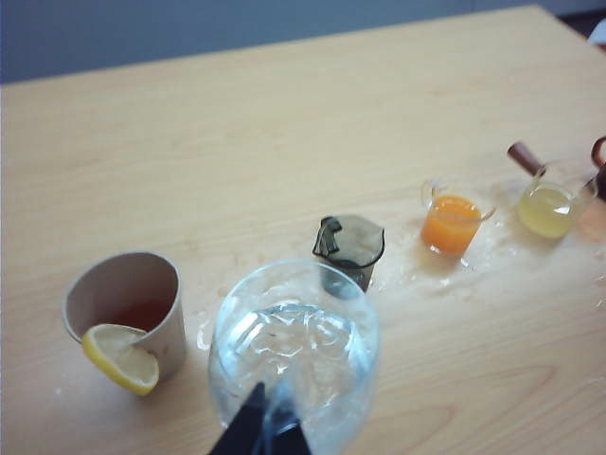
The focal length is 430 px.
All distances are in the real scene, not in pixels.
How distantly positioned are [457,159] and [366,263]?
0.252m

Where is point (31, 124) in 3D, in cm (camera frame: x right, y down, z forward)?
(-34.7, -12.9, 53.5)

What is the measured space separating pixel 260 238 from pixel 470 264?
8.47 inches

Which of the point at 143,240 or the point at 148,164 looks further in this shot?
the point at 148,164

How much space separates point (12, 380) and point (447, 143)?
1.703ft

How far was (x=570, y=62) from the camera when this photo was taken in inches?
27.57

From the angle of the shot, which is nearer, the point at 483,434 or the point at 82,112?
the point at 483,434

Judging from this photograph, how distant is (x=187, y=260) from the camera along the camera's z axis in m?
0.423

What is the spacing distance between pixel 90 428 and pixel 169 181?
262mm

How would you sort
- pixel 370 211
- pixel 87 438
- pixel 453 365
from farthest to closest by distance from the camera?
pixel 370 211, pixel 453 365, pixel 87 438

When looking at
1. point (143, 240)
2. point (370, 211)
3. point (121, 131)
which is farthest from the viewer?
point (121, 131)

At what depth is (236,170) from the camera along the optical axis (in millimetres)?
505

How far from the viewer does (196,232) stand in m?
0.445

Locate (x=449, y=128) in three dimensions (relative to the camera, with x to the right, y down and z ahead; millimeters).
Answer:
(185, -134, 576)

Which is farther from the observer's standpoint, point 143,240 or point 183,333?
point 143,240

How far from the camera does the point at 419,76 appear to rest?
0.651 m

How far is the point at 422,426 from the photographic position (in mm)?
337

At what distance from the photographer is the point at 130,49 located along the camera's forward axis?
925mm

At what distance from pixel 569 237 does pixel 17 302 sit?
0.550 meters

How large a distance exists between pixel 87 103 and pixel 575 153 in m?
0.636

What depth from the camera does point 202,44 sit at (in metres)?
0.983

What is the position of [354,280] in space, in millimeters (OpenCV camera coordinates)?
(38, 45, 376)

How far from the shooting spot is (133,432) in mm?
324
